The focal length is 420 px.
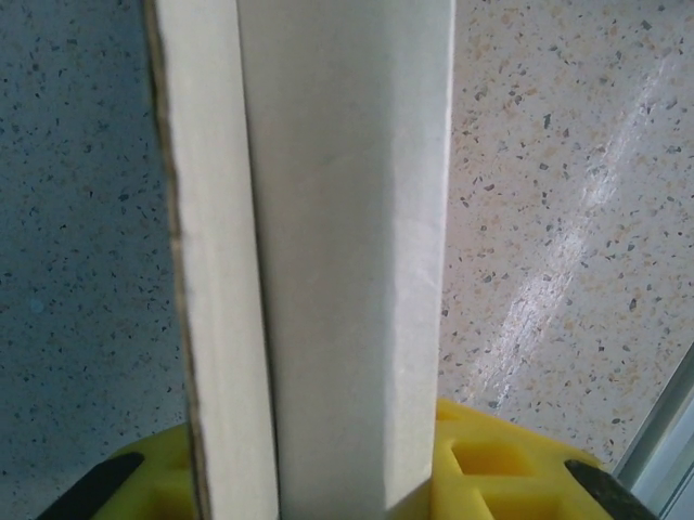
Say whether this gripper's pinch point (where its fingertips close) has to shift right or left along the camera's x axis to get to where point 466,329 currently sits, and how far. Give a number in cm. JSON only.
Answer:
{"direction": "right", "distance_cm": 5.2}

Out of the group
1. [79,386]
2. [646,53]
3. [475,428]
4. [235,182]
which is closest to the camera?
[235,182]

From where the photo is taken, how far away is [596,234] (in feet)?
0.57

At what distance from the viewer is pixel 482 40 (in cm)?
16.6

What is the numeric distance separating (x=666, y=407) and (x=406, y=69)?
20.9cm

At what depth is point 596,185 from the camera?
0.560 feet

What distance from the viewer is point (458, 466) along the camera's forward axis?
62 millimetres

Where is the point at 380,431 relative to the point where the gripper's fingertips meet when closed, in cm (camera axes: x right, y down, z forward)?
(0.3, -1.1, -3.7)

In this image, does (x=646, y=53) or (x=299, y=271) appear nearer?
(x=299, y=271)

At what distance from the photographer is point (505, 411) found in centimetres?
19.1

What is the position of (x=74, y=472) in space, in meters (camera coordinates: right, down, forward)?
(-0.143, 0.112, 0.218)

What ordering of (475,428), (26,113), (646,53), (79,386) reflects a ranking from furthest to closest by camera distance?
(79,386) > (26,113) > (646,53) > (475,428)

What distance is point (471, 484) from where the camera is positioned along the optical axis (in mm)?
57

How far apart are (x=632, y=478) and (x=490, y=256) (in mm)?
123

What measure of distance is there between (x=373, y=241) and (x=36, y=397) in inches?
9.45

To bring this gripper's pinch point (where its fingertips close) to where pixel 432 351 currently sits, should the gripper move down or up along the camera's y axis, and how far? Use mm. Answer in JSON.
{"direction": "up", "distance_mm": 22}

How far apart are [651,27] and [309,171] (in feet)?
0.59

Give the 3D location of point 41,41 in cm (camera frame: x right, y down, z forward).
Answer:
(-13.3, -9.5, 18.2)

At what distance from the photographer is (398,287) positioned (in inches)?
2.07

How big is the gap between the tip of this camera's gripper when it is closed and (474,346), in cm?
10.9

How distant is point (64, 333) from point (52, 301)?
1.6cm

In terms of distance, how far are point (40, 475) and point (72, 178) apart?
0.16 meters

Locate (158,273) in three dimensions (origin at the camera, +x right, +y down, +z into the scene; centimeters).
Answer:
(-8.7, 0.7, 19.5)

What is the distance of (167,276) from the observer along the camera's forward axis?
0.20 metres

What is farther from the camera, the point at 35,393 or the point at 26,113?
the point at 35,393

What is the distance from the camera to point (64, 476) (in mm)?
219

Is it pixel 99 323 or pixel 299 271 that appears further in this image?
pixel 99 323
